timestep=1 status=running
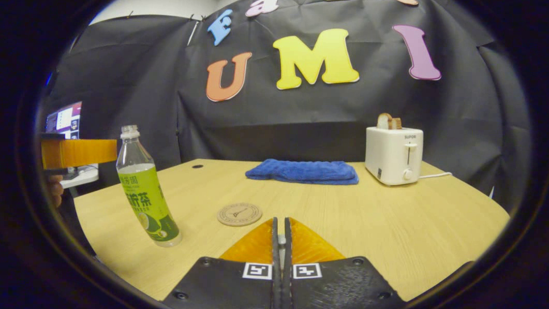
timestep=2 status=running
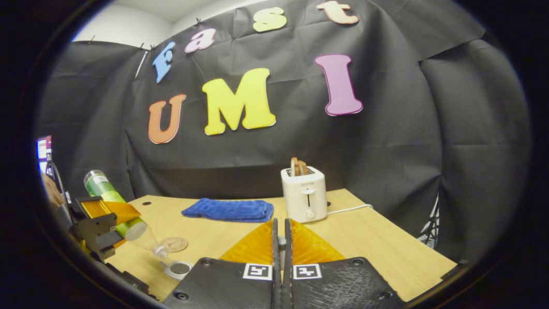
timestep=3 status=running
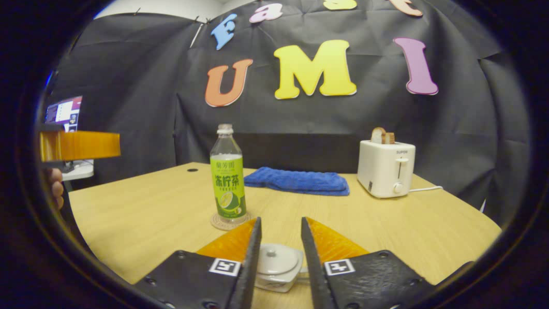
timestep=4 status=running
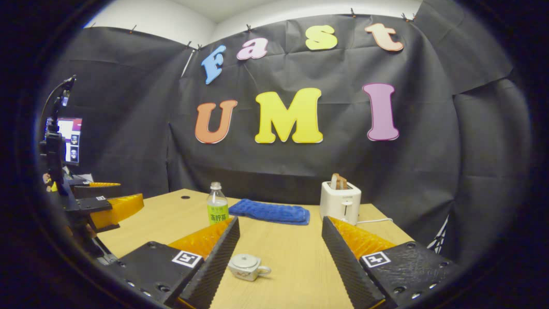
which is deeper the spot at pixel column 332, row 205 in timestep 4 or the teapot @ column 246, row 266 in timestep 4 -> The spot at pixel column 332, row 205 in timestep 4
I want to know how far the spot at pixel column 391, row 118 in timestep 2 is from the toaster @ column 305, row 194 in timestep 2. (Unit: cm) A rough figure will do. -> Around 48 cm
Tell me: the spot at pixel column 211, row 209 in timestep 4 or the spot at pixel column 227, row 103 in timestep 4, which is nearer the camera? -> The spot at pixel column 211, row 209 in timestep 4
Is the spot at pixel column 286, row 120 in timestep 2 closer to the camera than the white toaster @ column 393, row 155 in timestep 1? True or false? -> False
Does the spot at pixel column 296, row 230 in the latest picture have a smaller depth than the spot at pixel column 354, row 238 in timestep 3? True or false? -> False
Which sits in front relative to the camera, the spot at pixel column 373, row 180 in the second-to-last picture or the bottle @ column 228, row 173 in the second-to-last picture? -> The bottle @ column 228, row 173 in the second-to-last picture
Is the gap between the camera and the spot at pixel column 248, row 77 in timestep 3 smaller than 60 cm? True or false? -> False
